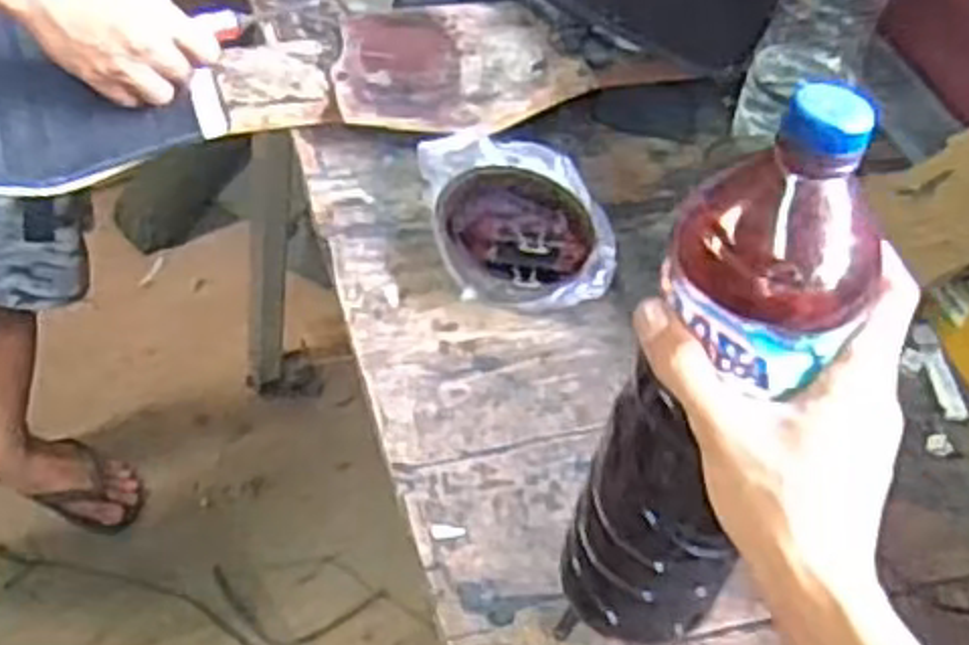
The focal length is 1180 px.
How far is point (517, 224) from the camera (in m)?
0.900
